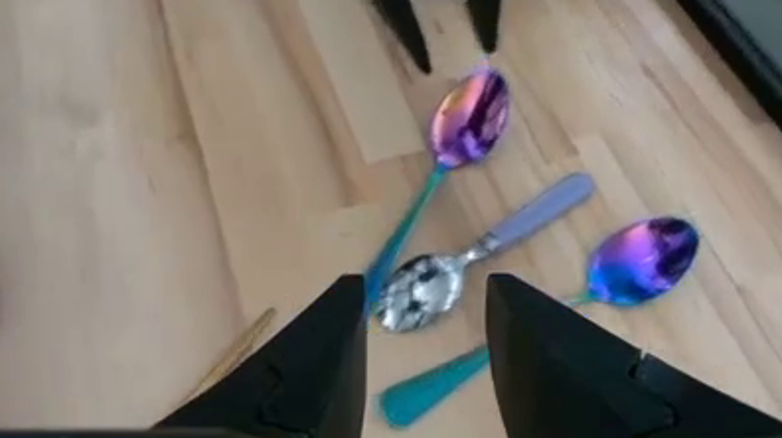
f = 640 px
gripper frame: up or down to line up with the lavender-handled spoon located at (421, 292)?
To aim directly at the lavender-handled spoon located at (421, 292), the end effector must shift, in its own frame, down.

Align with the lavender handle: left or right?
From the hand's current position, the lavender handle is to the right.

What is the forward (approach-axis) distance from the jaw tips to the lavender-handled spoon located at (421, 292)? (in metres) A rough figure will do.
Along where the gripper points, the separation between its tips and the lavender-handled spoon located at (421, 292) is 0.21 meters.

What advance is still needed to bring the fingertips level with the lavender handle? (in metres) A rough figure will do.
Looking down the gripper's axis, the fingertips are behind the lavender handle by 0.27 meters.

